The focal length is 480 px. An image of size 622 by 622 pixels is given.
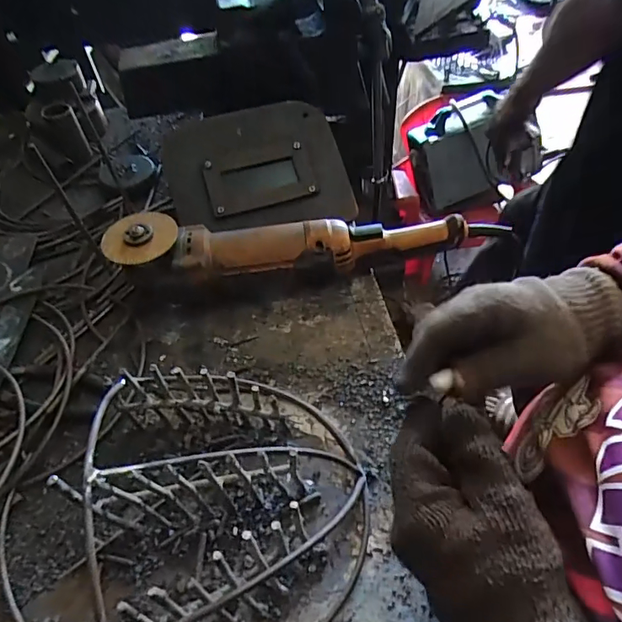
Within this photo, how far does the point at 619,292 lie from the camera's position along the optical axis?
1.058ft

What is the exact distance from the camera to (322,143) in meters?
0.628

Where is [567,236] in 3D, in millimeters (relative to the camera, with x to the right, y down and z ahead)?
(503, -146, 944)

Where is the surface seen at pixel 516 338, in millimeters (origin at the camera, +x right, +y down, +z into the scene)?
(133, 18, 312)

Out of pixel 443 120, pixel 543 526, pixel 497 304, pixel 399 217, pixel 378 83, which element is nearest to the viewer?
pixel 543 526

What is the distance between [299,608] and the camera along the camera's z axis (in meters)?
0.343

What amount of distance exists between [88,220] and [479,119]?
121.4 centimetres

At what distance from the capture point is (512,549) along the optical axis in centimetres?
24.8

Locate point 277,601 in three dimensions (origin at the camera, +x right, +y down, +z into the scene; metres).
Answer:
(-0.024, 0.208, 0.346)

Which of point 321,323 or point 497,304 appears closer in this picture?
point 497,304

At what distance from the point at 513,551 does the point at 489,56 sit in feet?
5.426

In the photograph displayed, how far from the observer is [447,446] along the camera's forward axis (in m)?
0.284

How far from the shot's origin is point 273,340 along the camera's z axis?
0.504 m

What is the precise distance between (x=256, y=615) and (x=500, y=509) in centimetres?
19.6

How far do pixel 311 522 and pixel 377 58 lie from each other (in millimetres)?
606

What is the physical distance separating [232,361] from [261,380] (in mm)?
40

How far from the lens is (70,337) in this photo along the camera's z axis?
0.508m

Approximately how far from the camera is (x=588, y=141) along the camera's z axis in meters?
0.746

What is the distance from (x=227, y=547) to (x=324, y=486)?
89 mm

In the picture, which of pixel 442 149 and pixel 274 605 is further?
pixel 442 149

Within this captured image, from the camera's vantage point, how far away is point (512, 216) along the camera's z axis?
1089 mm

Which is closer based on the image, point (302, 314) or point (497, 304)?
point (497, 304)

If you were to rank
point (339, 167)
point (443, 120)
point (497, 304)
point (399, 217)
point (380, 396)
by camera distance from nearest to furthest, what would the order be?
point (497, 304), point (380, 396), point (339, 167), point (443, 120), point (399, 217)
